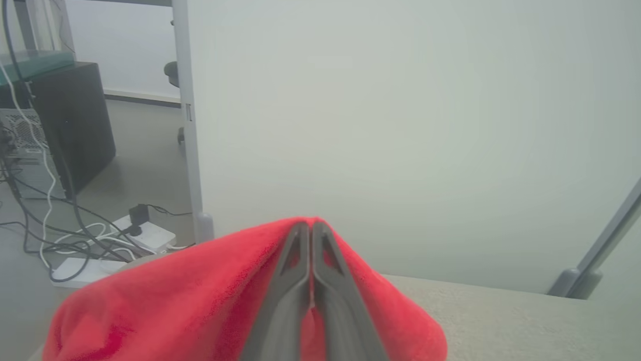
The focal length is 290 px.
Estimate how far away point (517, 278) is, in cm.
74.7
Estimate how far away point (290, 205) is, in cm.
69.9
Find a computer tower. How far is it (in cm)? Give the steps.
Location: (65, 111)
Edge pixels: (36, 75), (67, 198)
Apparent span = √((67 − 36)² + (198 − 75)²) = 127 px
True span ≈ 46.1 cm
Distance from the camera = focal length × true span / apparent span = 290 × 46.1 / 127 = 105.3 cm
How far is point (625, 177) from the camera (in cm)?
58.8
